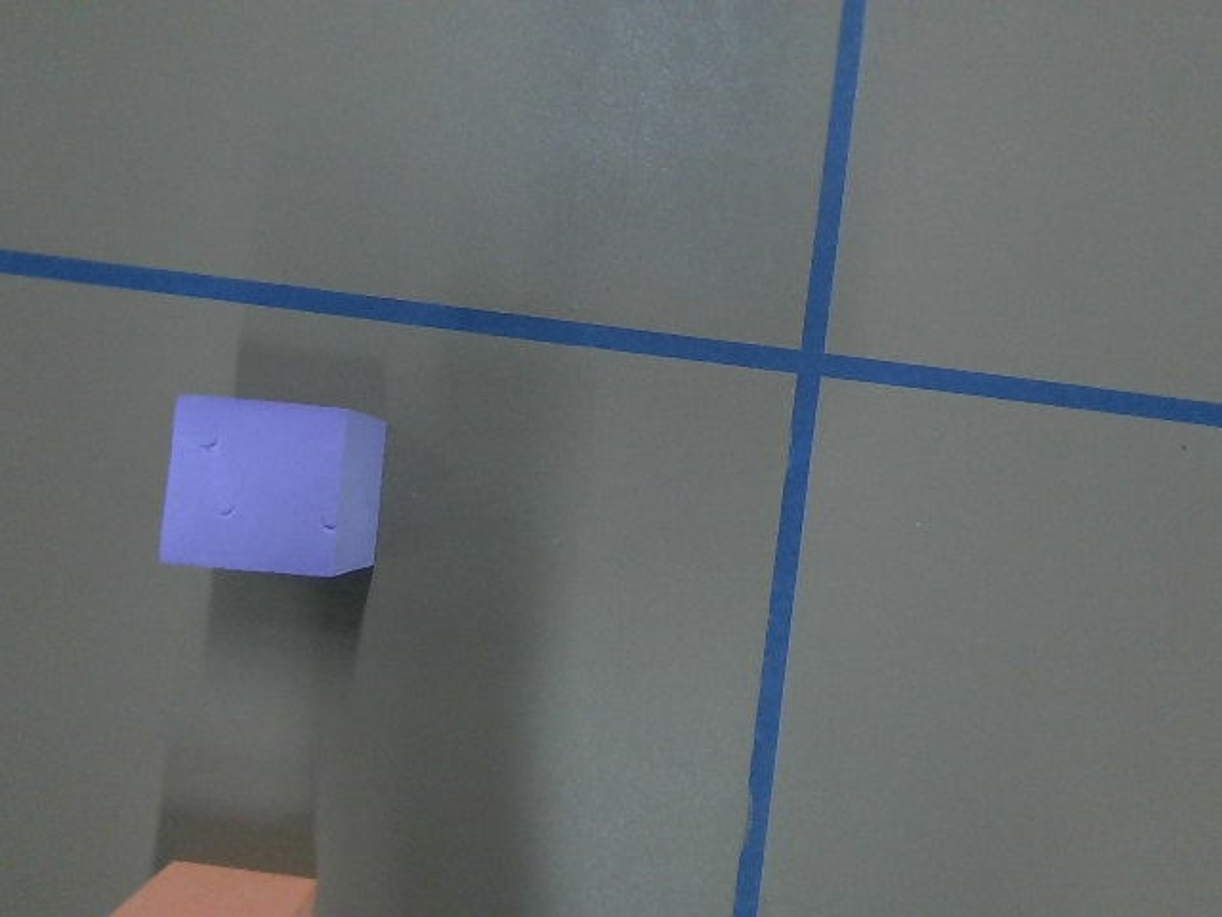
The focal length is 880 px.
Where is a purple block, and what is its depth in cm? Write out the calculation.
Position in the image: (273, 488)
Edges: (168, 478), (379, 497)
Size in the image = √((379 − 168)² + (497 − 478)²) = 212 px
True size ≈ 7.9 cm
Distance from the camera = focal length × true size / size in the image = 880 × 7.9 / 212 = 32.8 cm
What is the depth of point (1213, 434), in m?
0.384
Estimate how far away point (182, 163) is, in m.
0.373
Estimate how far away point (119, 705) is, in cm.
36.6
